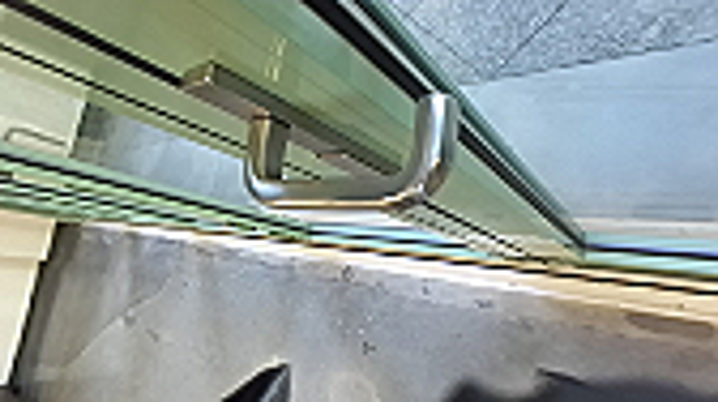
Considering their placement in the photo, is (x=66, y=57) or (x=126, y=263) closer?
(x=66, y=57)

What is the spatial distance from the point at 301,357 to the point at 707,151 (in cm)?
143.6

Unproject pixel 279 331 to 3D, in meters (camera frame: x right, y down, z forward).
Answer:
(-0.330, 0.552, 1.629)

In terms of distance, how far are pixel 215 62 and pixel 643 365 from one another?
1.127 metres

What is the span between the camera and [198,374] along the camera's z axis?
74.26 inches

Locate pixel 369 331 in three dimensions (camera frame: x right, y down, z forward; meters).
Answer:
(0.041, 0.464, 1.369)

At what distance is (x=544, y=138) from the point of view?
46.90 inches

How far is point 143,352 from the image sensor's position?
2.228 meters

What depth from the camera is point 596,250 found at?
803 millimetres

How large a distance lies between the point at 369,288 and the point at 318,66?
126.4 cm

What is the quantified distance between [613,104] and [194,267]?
201.0 cm

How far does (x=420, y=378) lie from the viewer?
121.8 centimetres

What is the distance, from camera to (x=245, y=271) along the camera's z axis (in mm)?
1846

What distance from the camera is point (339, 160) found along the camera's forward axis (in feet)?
0.995

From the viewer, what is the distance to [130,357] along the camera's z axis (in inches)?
90.62

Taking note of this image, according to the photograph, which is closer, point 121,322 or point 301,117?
point 301,117
